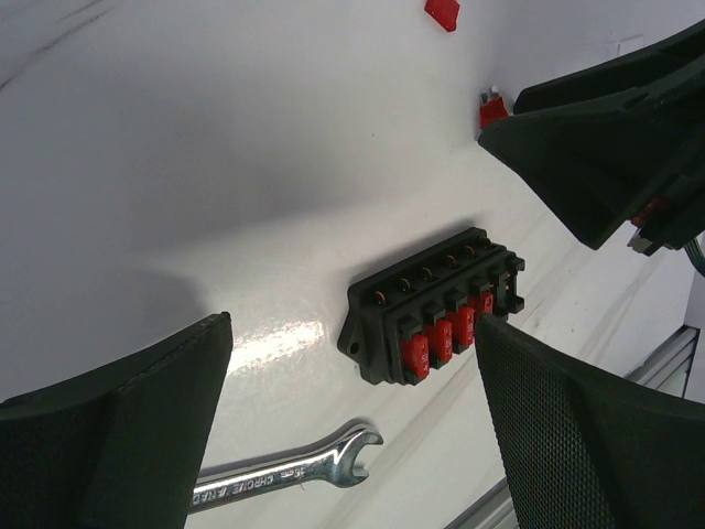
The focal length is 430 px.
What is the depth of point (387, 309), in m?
0.189
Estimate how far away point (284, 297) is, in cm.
17.8
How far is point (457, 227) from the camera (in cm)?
23.7
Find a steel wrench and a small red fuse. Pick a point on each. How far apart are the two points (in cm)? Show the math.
Steel wrench: pixel (328, 463), depth ≈ 20.9 cm
Small red fuse: pixel (464, 319), depth ≈ 19.8 cm
Offset in the image plane ≈ 9.5 cm
Depth offset = 20.9 − 19.8 = 1.1 cm
Total distance = √(offset in the image plane² + depth offset²) = √(9.5² + 1.1²) = 9.6 cm
